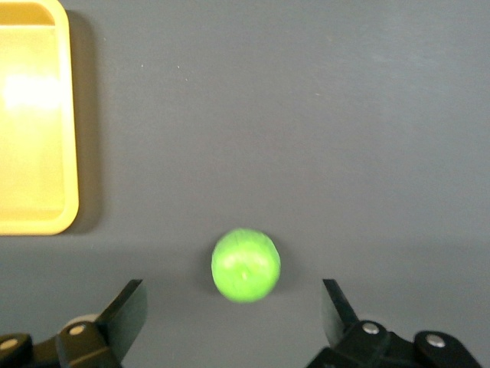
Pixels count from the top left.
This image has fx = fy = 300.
the green apple seen at (246, 264) aperture needed = 71 mm
